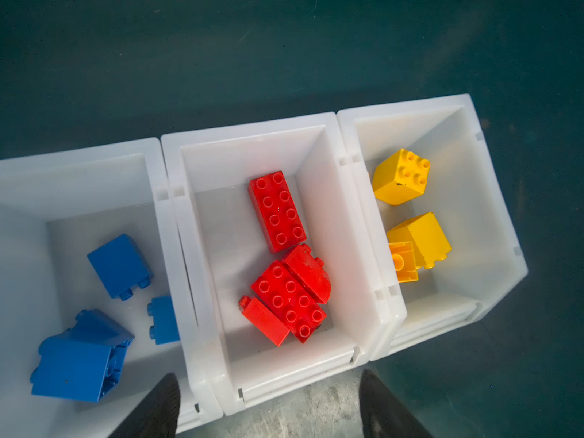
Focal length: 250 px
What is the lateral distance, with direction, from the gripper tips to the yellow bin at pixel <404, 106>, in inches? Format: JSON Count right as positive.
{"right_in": 4.2}
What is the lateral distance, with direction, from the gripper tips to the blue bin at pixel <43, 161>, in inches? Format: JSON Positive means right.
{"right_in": -5.0}
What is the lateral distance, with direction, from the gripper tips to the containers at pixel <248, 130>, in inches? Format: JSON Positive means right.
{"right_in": -0.5}
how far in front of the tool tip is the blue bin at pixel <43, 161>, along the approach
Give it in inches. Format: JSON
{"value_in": 3.3}
